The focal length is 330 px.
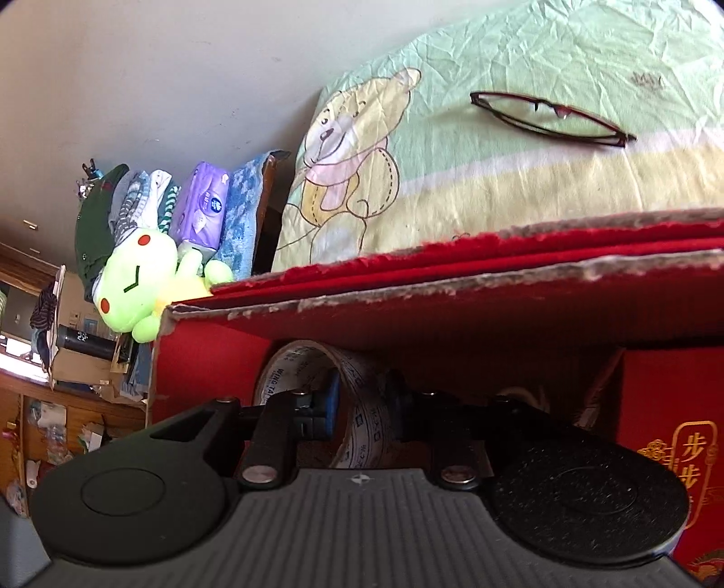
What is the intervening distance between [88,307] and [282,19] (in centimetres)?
104.2

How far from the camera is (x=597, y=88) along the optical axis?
0.179 m

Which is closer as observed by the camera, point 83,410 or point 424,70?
point 424,70

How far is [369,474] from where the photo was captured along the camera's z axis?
5.7 cm

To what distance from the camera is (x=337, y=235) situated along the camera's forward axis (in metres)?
0.299

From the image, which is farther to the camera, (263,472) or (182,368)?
(182,368)

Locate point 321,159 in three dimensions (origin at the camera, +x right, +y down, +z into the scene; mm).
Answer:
(-45, -147, 350)

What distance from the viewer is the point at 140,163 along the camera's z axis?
0.628 metres

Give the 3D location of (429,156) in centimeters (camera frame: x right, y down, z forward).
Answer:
(5.6, -11.4, 26.2)

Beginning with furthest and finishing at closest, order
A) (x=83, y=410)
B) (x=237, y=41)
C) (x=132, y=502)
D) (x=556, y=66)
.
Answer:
(x=83, y=410) → (x=237, y=41) → (x=556, y=66) → (x=132, y=502)

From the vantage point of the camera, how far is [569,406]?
12.4cm

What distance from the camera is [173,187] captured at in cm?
59.5

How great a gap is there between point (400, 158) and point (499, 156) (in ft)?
0.301

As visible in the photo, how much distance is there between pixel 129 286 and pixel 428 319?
1.276ft

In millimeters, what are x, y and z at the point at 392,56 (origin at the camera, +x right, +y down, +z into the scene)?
(38, -291, 342)

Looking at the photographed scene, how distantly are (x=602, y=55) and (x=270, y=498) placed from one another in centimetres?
35.2

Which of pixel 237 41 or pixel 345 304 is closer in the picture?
pixel 345 304

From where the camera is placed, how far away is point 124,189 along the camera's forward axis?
0.490 m

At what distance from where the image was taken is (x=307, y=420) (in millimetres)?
92

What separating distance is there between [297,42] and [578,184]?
39.6 centimetres

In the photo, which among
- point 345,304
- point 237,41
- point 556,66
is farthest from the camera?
point 237,41

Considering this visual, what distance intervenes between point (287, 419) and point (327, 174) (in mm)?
302

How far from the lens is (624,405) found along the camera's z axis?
9.9 cm
